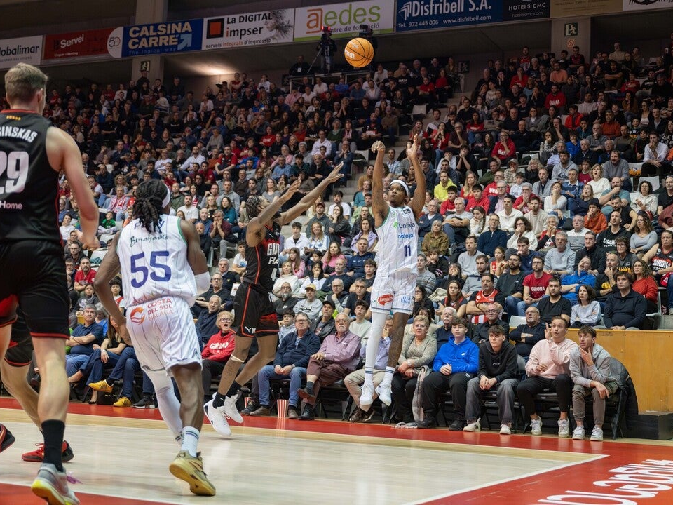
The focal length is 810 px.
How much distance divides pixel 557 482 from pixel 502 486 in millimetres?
525

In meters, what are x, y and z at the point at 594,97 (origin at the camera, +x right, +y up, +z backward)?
(5.68, 3.41, -17.84)

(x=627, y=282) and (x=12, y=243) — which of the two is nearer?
(x=12, y=243)

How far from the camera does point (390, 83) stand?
21.0 m

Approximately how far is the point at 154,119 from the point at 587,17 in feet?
40.5

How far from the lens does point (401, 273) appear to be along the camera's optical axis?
8038 millimetres

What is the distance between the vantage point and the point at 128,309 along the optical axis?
200 inches

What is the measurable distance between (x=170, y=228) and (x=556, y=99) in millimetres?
14314

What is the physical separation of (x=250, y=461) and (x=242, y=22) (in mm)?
19974

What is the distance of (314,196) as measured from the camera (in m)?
7.90

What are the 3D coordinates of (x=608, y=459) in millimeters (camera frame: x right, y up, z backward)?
(2395, -1822, -7114)

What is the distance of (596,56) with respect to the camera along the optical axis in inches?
748

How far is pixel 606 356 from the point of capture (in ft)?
32.0

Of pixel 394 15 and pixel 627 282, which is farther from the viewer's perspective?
pixel 394 15

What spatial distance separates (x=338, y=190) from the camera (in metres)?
18.8

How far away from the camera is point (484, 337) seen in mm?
11089

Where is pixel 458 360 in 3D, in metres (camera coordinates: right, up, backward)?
(1.61, -1.43, -10.74)

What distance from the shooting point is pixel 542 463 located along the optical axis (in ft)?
21.7

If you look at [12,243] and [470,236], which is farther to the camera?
[470,236]

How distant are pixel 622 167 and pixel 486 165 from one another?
3.04m

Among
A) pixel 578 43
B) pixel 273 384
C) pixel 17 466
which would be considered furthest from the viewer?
pixel 578 43

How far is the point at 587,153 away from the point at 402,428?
24.9 feet

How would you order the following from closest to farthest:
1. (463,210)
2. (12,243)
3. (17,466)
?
1. (12,243)
2. (17,466)
3. (463,210)
